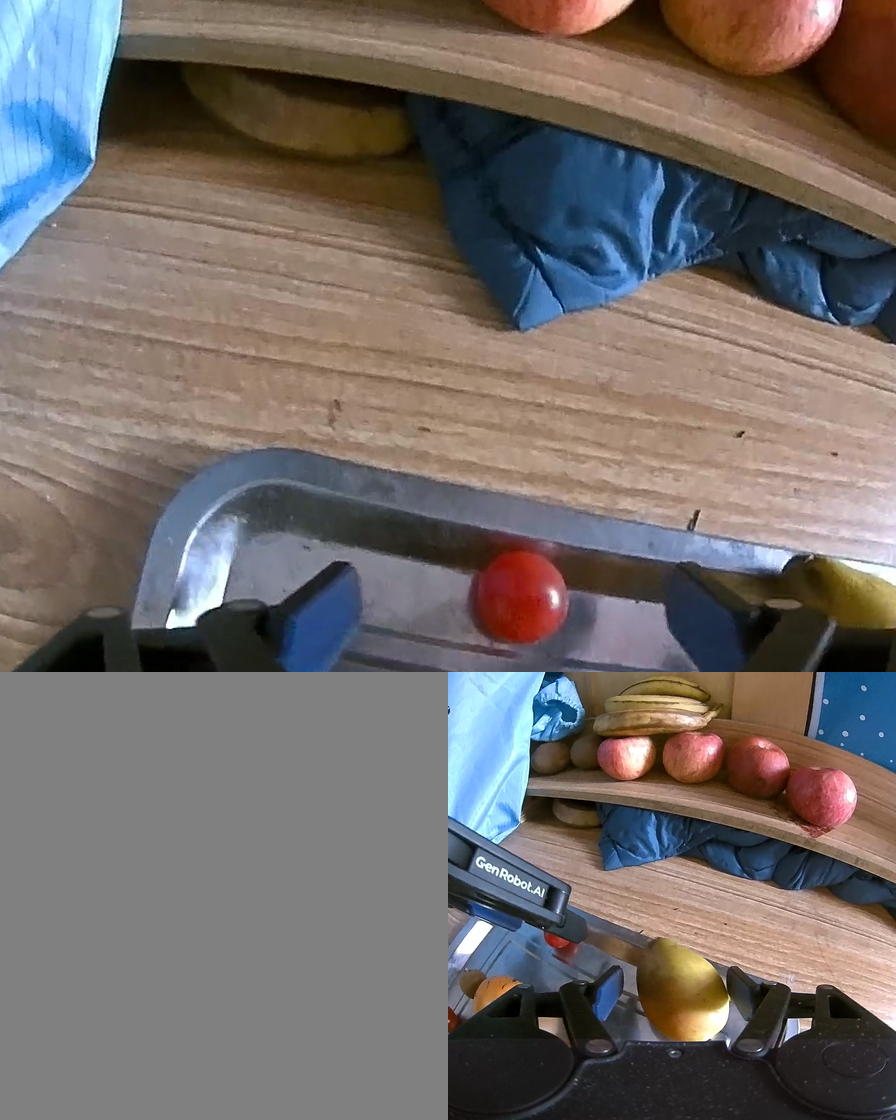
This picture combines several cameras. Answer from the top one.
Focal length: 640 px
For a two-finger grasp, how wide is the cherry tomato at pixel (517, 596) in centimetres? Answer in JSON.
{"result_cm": 2.7}
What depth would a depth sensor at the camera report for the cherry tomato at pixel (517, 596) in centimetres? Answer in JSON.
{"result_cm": 16.9}
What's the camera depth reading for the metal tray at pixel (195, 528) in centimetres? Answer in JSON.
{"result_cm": 15.8}
